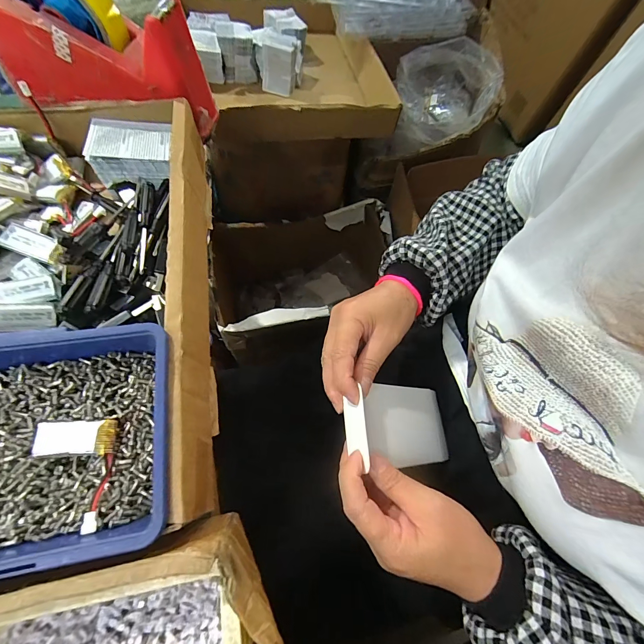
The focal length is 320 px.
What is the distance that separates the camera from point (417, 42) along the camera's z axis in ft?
2.15

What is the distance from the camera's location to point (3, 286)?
0.23 m

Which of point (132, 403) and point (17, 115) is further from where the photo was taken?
point (17, 115)

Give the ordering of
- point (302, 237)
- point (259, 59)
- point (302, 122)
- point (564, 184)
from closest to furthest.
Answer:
point (564, 184), point (302, 122), point (259, 59), point (302, 237)

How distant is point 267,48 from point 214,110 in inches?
13.12

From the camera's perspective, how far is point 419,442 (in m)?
0.30

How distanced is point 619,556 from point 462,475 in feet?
0.48

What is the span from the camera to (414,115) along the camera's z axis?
679 mm

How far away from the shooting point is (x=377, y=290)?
29.7cm

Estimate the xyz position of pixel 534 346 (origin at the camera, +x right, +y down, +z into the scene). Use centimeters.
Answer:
(14.0, 1.6, 21.5)

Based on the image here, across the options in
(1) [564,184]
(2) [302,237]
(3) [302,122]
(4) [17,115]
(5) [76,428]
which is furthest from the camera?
(2) [302,237]

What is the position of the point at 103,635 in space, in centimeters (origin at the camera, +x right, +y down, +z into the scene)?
(-12.2, 17.5, 18.1)

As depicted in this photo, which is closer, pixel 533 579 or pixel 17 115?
pixel 533 579

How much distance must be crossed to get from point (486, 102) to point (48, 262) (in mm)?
781

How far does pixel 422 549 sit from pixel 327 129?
0.59 m

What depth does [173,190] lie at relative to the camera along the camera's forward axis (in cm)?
25.5

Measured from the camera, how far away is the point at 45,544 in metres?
0.17

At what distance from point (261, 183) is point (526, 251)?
0.62 m

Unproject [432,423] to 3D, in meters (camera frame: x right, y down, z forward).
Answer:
(0.110, 0.101, 0.325)

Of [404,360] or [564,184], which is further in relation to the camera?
[404,360]

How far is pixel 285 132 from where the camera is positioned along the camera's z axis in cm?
55.3

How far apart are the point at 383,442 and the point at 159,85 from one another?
0.37 m

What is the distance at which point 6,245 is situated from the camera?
247 millimetres
